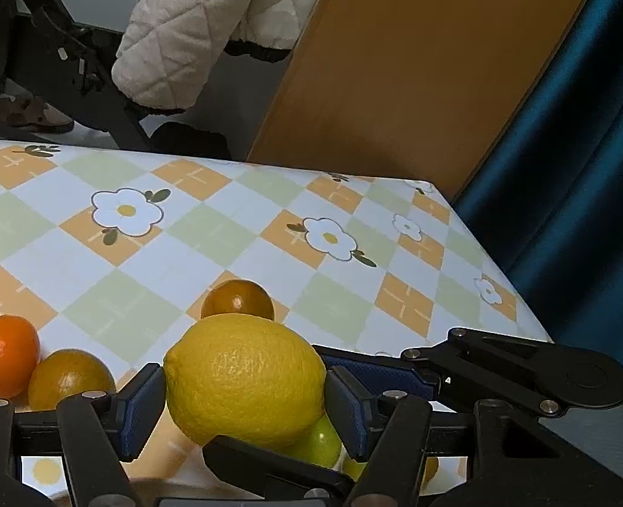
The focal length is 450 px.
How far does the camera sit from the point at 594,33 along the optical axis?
46.7cm

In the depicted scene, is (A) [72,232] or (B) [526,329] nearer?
(A) [72,232]

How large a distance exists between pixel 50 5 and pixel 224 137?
0.610 metres

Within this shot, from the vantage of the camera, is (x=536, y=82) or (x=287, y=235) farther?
(x=536, y=82)

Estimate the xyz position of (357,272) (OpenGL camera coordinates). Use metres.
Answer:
(0.040, -0.017, -0.389)

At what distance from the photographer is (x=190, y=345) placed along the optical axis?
5.86 inches

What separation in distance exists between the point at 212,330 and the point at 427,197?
1.619 ft

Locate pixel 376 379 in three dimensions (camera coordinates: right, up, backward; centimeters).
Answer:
(2.7, -5.0, -17.3)

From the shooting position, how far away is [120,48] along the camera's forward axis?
64.7 centimetres

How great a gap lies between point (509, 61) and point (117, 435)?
0.620 metres

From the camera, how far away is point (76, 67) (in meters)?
0.829

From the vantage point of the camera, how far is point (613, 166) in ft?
1.577

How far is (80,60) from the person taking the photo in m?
0.756

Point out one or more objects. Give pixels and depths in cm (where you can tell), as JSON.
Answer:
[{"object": "lime", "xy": [322, 442]}, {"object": "lemon", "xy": [248, 385], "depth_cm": 14.0}]

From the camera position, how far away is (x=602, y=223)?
505 mm

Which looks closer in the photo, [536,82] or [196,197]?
[196,197]

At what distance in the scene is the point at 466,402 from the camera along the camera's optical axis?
159mm

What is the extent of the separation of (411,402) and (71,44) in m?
0.796
